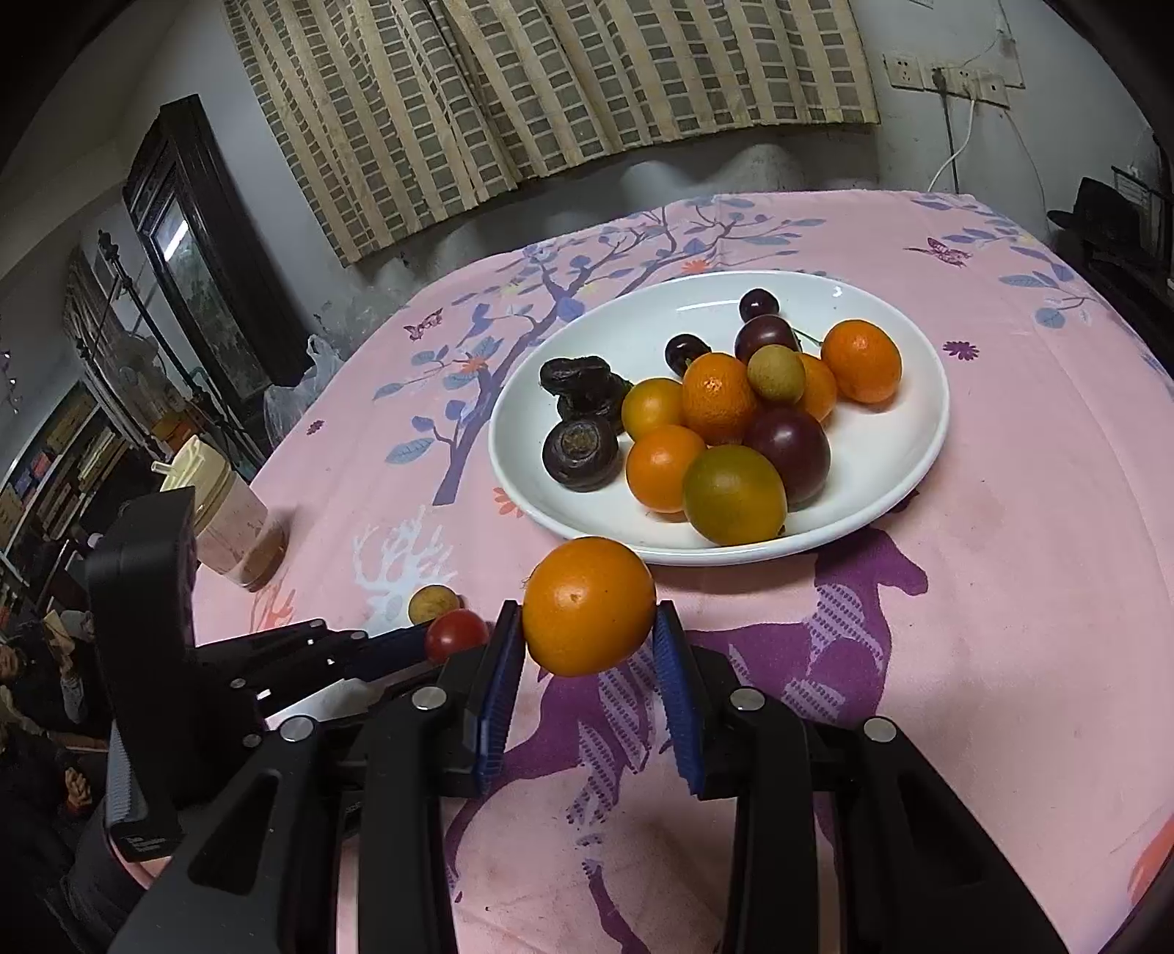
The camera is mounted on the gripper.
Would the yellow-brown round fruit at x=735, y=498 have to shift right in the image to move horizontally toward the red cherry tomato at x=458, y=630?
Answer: No
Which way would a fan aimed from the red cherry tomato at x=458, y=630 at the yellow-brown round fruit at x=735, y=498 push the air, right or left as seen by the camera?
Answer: Right
